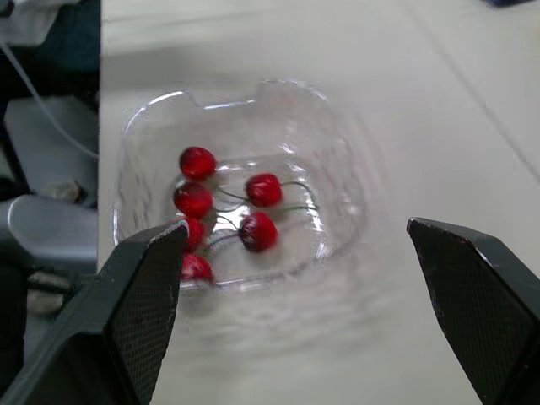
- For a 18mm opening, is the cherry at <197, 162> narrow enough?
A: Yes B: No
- B
